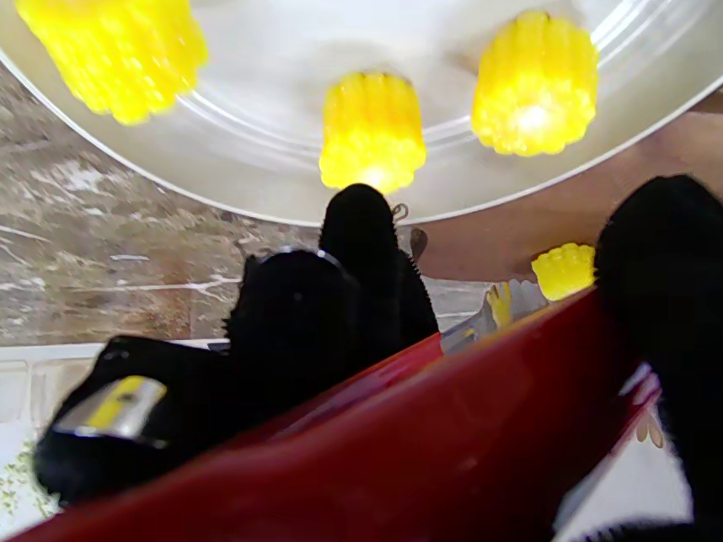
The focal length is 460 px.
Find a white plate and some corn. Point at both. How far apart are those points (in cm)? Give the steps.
White plate: at (227, 150), depth ≈ 21.1 cm
Corn: at (534, 99), depth ≈ 16.6 cm
Offset across the image ≈ 12.4 cm
Depth offset = 21.1 - 16.6 = 4.5 cm
Distance = √(offset across the image² + depth offset²) = √(12.4² + 4.5²) = 13.2 cm
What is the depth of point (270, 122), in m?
0.21
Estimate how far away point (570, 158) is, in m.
0.22
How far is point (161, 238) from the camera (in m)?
0.31
